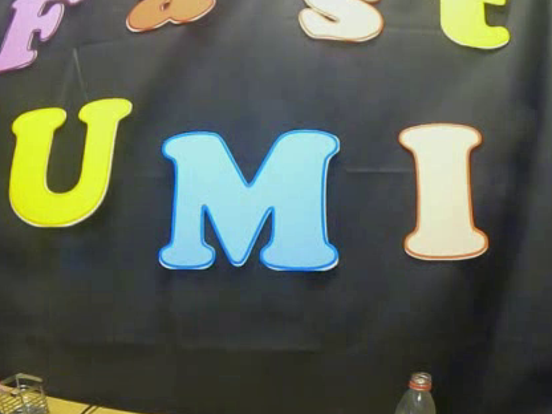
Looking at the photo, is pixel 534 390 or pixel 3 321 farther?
pixel 3 321

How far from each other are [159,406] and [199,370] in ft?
0.471

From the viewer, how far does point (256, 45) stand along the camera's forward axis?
852mm

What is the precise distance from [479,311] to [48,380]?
993 millimetres

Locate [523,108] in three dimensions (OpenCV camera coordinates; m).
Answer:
(0.516, -0.262, 0.786)

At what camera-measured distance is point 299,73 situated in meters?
0.838

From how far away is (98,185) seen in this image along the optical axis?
0.847m

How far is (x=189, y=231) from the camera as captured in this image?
0.823m

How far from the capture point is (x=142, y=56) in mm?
875

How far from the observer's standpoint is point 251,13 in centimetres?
86.1

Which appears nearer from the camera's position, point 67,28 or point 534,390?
point 534,390

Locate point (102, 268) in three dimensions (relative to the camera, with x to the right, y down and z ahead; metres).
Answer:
(-0.369, 0.135, 0.842)

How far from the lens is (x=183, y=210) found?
82.7 centimetres

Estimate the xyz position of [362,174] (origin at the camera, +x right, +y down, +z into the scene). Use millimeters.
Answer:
(165, -73, 806)

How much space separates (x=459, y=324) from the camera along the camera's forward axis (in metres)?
0.756

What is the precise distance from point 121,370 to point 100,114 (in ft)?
2.059

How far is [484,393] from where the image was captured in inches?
28.52

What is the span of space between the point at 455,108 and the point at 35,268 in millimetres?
992

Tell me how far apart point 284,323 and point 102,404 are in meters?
0.486

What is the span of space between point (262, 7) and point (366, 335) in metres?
0.823
